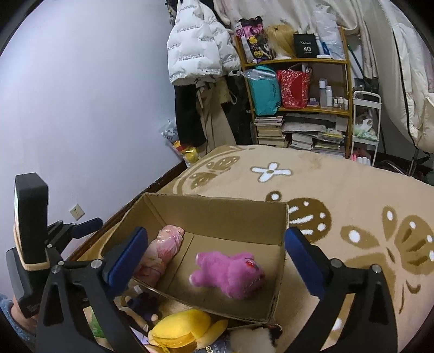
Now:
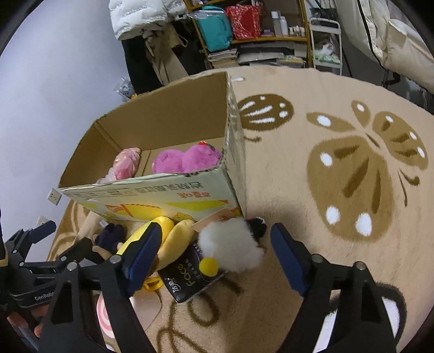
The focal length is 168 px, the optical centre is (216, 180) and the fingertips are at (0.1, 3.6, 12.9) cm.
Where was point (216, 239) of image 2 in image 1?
[243, 346]
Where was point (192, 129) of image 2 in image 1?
[240, 234]
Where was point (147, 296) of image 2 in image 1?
out of view
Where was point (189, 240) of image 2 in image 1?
[221, 335]
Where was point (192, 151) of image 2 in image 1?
[239, 267]
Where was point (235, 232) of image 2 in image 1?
[260, 340]
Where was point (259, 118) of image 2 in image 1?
[300, 228]
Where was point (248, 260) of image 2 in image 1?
out of view
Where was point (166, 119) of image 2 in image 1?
[217, 220]
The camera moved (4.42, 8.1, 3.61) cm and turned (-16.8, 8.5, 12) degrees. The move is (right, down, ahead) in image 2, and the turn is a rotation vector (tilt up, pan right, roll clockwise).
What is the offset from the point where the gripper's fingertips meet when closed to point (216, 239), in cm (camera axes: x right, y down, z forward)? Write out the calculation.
Same point in image 1: (243, 346)
Lens distortion: too large to triangulate
Depth: about 13.6 cm
Right of the camera: about 0.0 cm
Down from the camera: about 5.0 cm
From the fingertips = (right, down, depth) - fingertips = (0.0, 5.0, 13.6) - (0.1, 3.6, 12.9) = (-0.1, 1.4, 0.7) cm
Between the fingers? maybe
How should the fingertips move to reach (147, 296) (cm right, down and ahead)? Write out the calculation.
Same point in image 1: out of view, so can't triangulate
Depth: about 13.8 cm
Right of the camera: about -7.5 cm
Down from the camera: about 12.6 cm
From the fingertips = (right, down, depth) - fingertips = (-7.5, 12.6, 13.8) - (0.1, 3.6, 12.9) = (-7.6, 9.0, 0.9) cm
Between the fingers? no
